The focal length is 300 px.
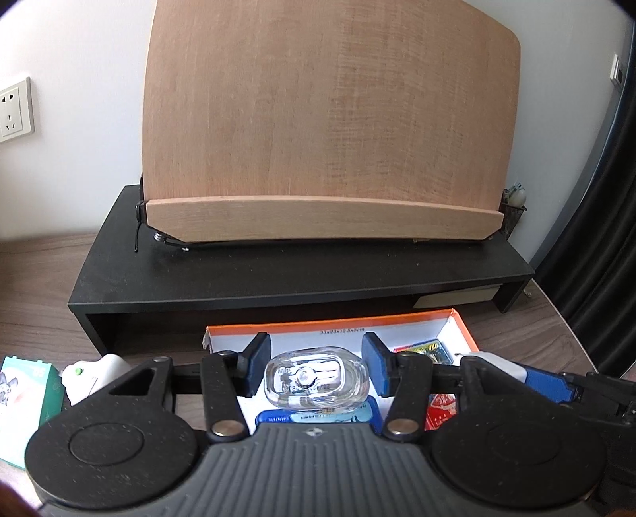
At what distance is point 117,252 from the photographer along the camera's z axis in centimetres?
21.7

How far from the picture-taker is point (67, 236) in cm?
32.5

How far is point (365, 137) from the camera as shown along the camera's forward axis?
9.42 inches

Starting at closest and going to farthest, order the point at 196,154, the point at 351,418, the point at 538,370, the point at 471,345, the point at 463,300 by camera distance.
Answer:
the point at 538,370, the point at 351,418, the point at 196,154, the point at 471,345, the point at 463,300

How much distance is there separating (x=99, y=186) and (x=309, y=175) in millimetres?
297

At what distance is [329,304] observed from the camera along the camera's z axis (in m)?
0.303

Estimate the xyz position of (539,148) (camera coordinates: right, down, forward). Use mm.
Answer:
(453, -250, 438)

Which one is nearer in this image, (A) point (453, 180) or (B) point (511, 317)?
(A) point (453, 180)

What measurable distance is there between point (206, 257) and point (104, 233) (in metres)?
0.116

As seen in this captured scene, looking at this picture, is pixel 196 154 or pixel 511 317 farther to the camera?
pixel 511 317

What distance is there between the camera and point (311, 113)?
0.715 ft

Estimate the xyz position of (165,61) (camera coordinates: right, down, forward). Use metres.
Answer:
(-0.117, -0.163, 0.165)

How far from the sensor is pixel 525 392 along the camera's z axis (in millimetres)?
66

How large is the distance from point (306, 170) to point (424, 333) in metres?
0.188

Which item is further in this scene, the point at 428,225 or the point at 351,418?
the point at 428,225

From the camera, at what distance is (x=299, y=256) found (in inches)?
9.89

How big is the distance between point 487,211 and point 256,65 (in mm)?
286

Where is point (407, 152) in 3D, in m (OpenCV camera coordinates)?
(0.086, -0.113, 0.255)

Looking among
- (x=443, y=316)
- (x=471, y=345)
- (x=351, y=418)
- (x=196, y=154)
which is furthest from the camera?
(x=443, y=316)

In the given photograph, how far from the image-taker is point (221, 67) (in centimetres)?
18.1

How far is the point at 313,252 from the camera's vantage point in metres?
0.257

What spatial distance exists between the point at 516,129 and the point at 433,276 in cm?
38.8

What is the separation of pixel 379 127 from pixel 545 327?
37.2 centimetres
